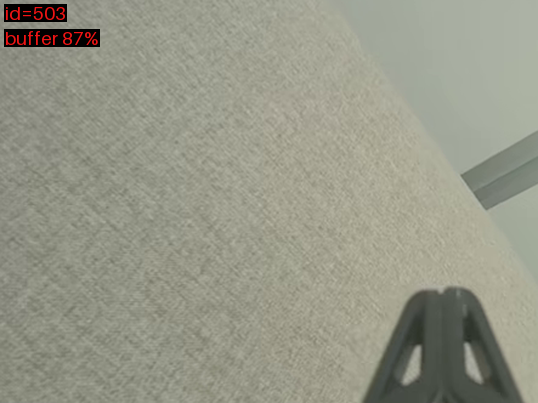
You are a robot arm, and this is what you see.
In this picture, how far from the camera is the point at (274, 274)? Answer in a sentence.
The depth at the point at (274, 274) is 22.9cm.

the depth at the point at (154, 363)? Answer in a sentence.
The point at (154, 363) lies at roughly 18.0cm from the camera.

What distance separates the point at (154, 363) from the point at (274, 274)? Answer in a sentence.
The distance of the point at (154, 363) from the point at (274, 274) is about 6.3cm.

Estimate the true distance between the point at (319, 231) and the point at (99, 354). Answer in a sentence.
The 3D distance between the point at (319, 231) and the point at (99, 354) comes to 11.4cm.

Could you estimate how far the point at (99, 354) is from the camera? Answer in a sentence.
Along the camera's viewing axis, the point at (99, 354) is 17.3cm out.

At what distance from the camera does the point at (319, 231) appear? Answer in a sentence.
The point at (319, 231) is at a depth of 26.0cm.

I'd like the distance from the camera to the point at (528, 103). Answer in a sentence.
The point at (528, 103) has a depth from the camera of 67.7cm.

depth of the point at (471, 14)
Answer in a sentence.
Measured from the camera, the point at (471, 14) is 65.8cm away.

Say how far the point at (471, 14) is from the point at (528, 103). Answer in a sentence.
The distance from the point at (471, 14) to the point at (528, 103) is 12.5cm.

